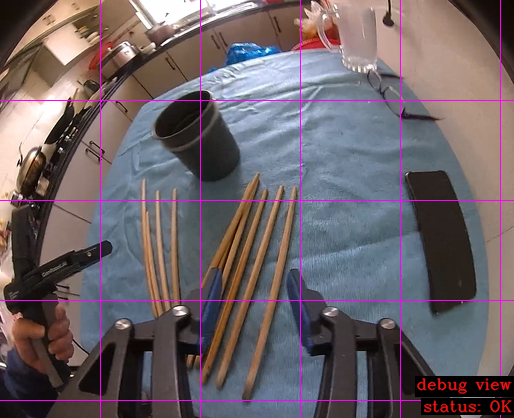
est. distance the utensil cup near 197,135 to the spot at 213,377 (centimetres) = 26.0
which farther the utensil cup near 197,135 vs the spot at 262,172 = spot at 262,172
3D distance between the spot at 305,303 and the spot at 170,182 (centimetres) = 27.8
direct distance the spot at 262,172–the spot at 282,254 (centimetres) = 10.9
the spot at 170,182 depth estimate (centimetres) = 29.2
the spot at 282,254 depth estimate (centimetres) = 19.4
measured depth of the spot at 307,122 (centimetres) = 25.2
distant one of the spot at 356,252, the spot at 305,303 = spot at 356,252
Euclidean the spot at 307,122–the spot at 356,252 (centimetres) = 19.1
